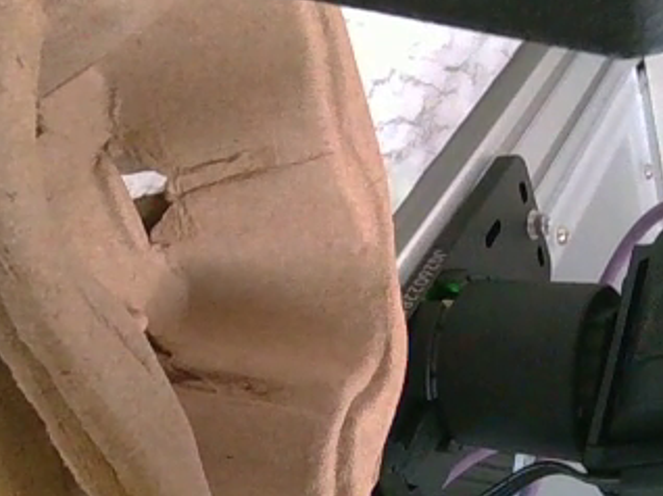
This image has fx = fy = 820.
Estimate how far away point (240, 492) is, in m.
0.137
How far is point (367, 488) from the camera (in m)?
0.145
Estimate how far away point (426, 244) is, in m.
0.310
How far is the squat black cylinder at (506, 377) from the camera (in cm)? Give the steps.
Actual size: about 5.7 cm
Endpoints: (497, 448), (519, 283)
Size in pixels = sqrt((519 - 497)^2 + (448 - 283)^2) = 166 px
Distance = focal length * actual size / size in pixels = 820 * 5.7 / 166 = 28.2 cm
